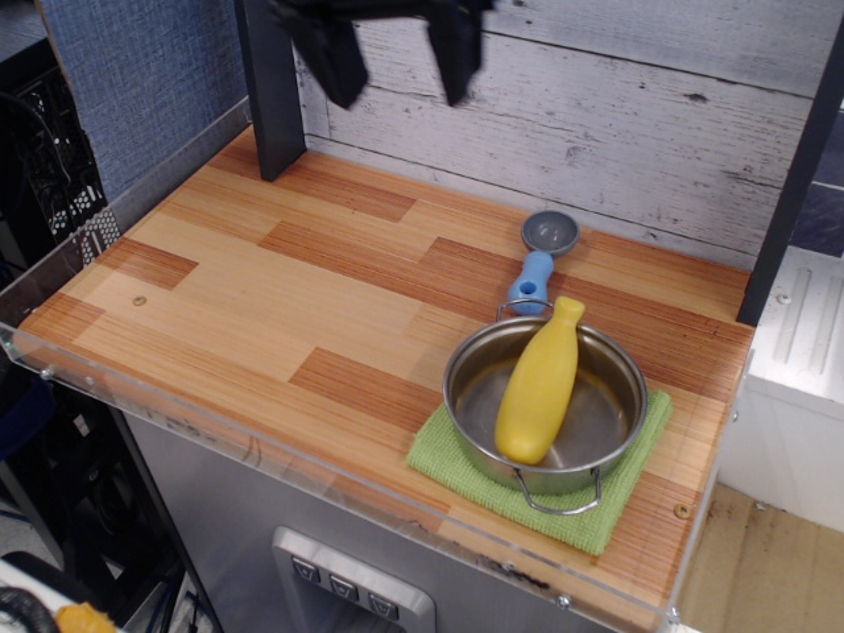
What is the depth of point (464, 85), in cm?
33.5
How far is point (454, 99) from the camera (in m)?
0.34
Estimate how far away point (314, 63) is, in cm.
35.1
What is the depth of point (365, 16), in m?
0.33
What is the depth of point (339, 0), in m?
0.33
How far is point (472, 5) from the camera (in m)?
0.31
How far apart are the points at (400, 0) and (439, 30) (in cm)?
2.2
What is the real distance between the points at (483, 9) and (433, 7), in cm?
2.0
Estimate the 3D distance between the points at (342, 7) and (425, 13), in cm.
4.3
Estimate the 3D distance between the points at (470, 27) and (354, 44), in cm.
6.9
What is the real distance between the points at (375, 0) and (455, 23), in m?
0.04
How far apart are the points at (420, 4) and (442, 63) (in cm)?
2.4
